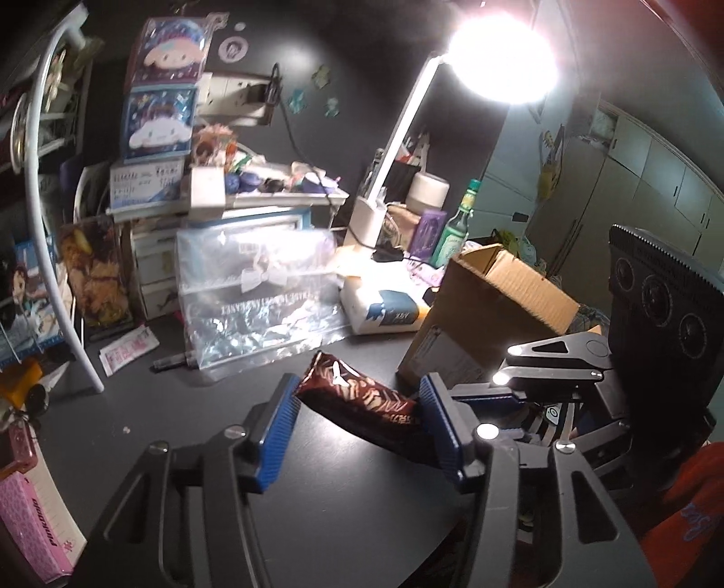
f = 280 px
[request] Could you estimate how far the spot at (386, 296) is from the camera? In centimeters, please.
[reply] 39.4
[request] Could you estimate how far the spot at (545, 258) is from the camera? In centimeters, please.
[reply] 226.6
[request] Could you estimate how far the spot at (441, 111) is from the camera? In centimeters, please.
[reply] 56.8
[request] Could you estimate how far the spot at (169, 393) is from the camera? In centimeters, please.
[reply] 23.5
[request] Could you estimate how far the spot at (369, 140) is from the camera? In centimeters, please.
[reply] 56.7
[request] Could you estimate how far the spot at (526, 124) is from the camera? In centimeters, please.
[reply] 105.0
